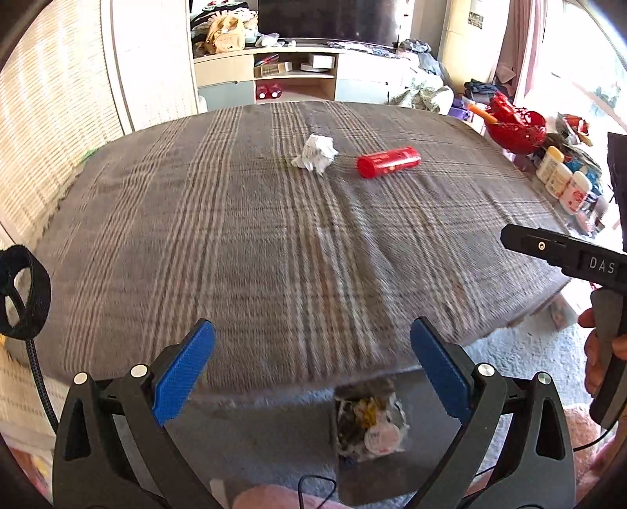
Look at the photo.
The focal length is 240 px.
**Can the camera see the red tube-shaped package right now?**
yes

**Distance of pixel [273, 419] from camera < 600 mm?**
yes

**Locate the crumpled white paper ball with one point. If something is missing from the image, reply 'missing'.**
[316, 154]

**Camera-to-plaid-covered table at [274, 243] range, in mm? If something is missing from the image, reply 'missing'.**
The depth is 216 mm.

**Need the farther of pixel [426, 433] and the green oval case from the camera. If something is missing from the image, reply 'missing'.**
missing

